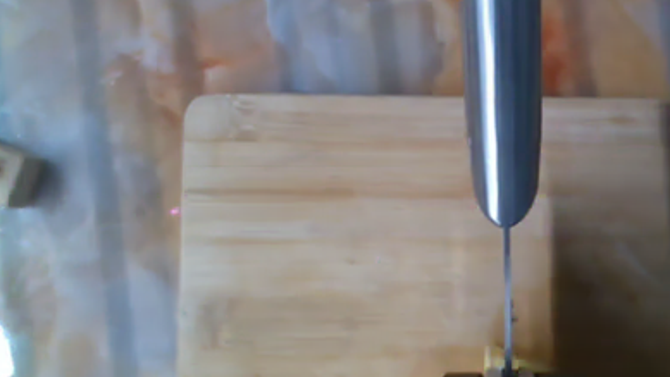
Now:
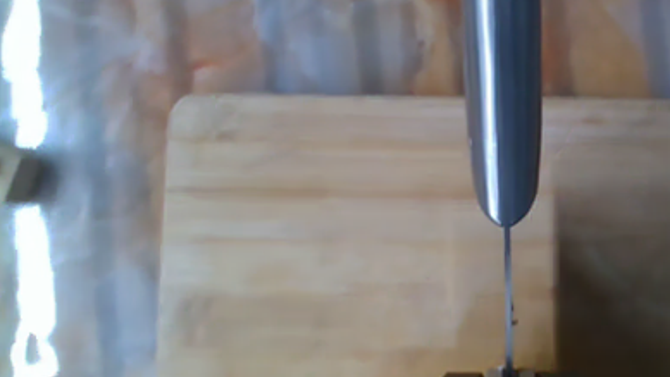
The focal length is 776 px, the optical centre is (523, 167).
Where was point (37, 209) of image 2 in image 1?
[39, 212]
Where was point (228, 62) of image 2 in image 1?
[241, 61]
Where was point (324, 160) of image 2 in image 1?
[347, 161]
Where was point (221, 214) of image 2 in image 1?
[240, 216]
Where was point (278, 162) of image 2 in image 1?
[299, 163]
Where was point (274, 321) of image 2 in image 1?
[297, 324]
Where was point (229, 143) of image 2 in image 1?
[248, 144]
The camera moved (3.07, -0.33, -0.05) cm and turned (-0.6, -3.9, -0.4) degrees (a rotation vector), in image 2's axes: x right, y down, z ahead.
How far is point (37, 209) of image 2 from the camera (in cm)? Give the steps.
In image 1: (39, 212)
Lens distortion: small
Without the rotation = (39, 212) rotated by (0.6, 3.9, 0.4) degrees = (109, 199)
Parallax in x = 109 - 37 = 72 px
Pixels from centre = 109 - 523 = -414 px
Depth = (focal length * move right - pixels from centre * move ahead) / parallax = (776 * 3.07 - (-414) * (-0.05)) / 72 = (2382.32 - 20.7) / 72 = 2361.62 / 72 = 32.8 cm
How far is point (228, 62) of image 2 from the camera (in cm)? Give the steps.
In image 1: (241, 61)
Lens distortion: small
Without the rotation = (241, 61) rotated by (0.6, 3.9, 0.4) degrees = (300, 53)
Parallax in x = 300 - 228 = 72 px
Pixels from centre = 300 - 523 = -223 px
Depth = (focal length * move right - pixels from centre * move ahead) / parallax = (776 * 3.07 - (-223) * (-0.05)) / 72 = (2382.32 - 11.15) / 72 = 2371.17 / 72 = 32.9 cm
